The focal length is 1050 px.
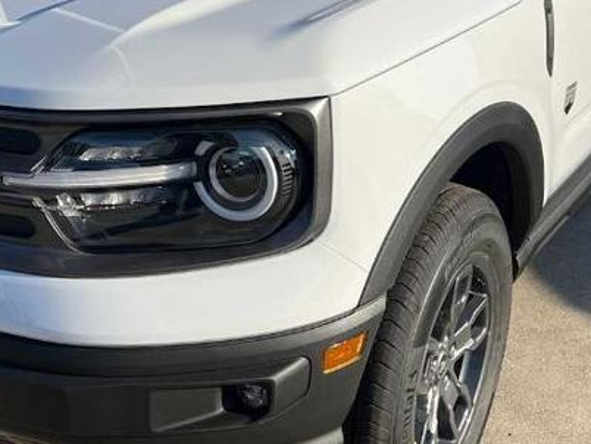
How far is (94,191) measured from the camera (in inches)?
74.6

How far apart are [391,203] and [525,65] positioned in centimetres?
79

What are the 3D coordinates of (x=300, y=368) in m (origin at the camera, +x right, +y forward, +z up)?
(0.01, 1.96, -0.27)

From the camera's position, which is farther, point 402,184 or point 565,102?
point 565,102

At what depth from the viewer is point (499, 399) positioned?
334 centimetres

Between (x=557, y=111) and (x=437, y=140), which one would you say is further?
(x=557, y=111)

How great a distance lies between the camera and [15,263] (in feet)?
6.24

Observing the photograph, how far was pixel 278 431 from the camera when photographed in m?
2.02

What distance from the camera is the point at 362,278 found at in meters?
2.05

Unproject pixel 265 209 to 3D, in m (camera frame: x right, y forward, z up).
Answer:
(-0.06, 1.93, 0.02)

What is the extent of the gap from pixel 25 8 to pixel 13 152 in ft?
1.38

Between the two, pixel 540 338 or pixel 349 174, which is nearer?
pixel 349 174

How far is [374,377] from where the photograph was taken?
87.7 inches

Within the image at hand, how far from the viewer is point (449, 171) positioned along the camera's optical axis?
7.64 ft

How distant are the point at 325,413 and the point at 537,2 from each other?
4.27ft

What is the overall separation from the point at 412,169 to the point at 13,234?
0.82m

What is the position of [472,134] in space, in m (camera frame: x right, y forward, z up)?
(0.40, 2.42, 0.20)

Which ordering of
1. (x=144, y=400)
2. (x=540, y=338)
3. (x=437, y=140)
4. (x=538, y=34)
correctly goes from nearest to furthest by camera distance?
(x=144, y=400)
(x=437, y=140)
(x=538, y=34)
(x=540, y=338)

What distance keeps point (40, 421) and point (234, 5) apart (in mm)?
938

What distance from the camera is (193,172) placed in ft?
6.31

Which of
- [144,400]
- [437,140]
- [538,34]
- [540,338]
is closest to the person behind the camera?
[144,400]

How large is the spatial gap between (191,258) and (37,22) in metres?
0.58

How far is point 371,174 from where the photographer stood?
2.06 m
